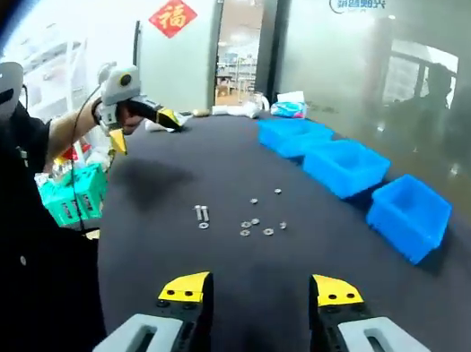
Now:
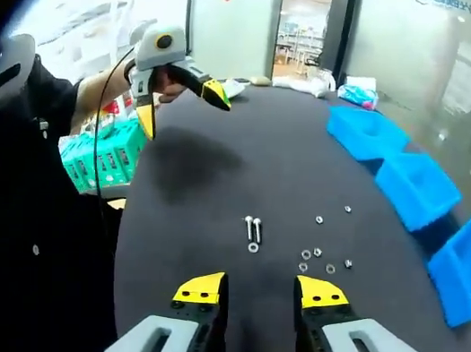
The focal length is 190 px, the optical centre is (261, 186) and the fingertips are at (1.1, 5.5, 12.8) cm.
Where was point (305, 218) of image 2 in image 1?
[244, 202]
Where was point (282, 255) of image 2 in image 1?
[227, 228]
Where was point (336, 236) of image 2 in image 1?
[271, 209]
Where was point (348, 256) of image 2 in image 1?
[283, 220]
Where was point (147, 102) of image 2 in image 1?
[117, 127]
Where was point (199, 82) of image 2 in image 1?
[154, 111]
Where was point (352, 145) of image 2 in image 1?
[281, 147]
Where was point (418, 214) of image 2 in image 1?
[346, 184]
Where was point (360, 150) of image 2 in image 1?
[288, 149]
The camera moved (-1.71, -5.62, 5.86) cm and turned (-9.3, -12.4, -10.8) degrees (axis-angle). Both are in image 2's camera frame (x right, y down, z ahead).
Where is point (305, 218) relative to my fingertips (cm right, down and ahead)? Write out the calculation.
Same point in image 1: (244, 202)
Lens distortion: small
Without the rotation = (244, 202) rotated by (9.3, 12.4, 10.8) degrees = (285, 172)
Shift in y = 172 − 218 = -46 px
Pixels from centre = 172 − 186 = -14 px
Depth = (focal length × move down − pixels from centre × move ahead) / shift = (190 × (-5.62) − (-14) × 5.86) / (-46) = (-1067.8 − (-82.04)) / (-46) = -985.76 / (-46) = 21.4 cm
Right of the camera = (x − centre x) × depth / focal length = (305 − 261) × 21.4 / 190 = 5.0 cm
Down from the camera = (y − centre y) × depth / focal length = (218 − 186) × 21.4 / 190 = 3.6 cm
From the fingertips = (right, down, depth) − fingertips = (5.0, 3.6, 21.4) − (1.1, 5.5, 12.8) = (3.9, -1.9, 8.6) cm
If I closed now, would that point be between the fingertips? no
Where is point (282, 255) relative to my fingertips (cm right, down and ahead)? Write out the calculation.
Same point in image 1: (227, 228)
Lens distortion: small
Without the rotation = (227, 228) rotated by (9.3, 12.4, 10.8) degrees = (264, 193)
Shift in y = 193 − 255 = -62 px
Pixels from centre = 193 − 186 = 7 px
Depth = (focal length × move down − pixels from centre × move ahead) / shift = (190 × (-5.62) − 7 × 5.86) / (-62) = (-1067.8 − 41.02) / (-62) = -1108.82 / (-62) = 17.9 cm
Right of the camera ≈ 2.0 cm
Down from the camera ≈ 6.9 cm
From the fingertips = (right, down, depth) − fingertips = (2.0, 6.9, 17.9) − (1.1, 5.5, 12.8) = (0.9, 1.4, 5.1) cm
If I closed now, would that point be between the fingertips? no
